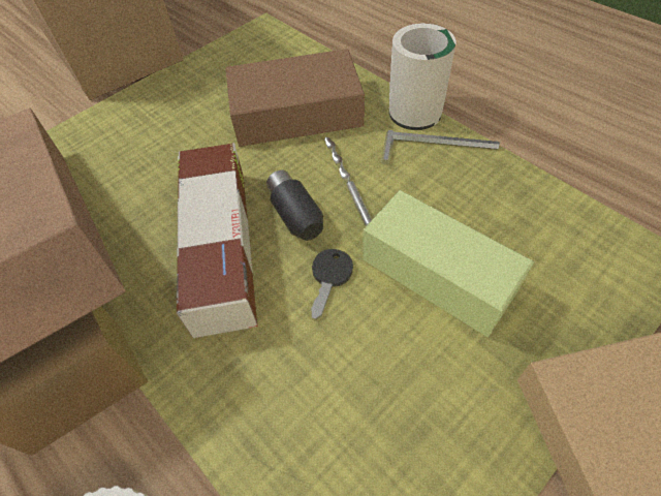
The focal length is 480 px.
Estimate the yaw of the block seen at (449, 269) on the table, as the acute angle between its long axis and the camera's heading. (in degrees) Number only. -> 48
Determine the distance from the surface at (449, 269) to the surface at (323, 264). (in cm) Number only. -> 6.8
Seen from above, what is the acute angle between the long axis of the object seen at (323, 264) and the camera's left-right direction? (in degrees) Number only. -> 64
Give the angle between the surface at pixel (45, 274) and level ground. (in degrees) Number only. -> 72
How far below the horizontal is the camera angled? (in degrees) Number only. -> 55
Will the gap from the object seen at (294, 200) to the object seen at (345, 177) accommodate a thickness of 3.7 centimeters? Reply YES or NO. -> NO
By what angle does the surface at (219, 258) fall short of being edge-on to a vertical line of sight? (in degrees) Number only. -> 90
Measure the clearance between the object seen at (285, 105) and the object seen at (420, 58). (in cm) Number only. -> 1.9
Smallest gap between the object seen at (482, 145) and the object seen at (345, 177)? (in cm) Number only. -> 2.2
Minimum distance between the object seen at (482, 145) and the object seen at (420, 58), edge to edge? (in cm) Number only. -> 0.7
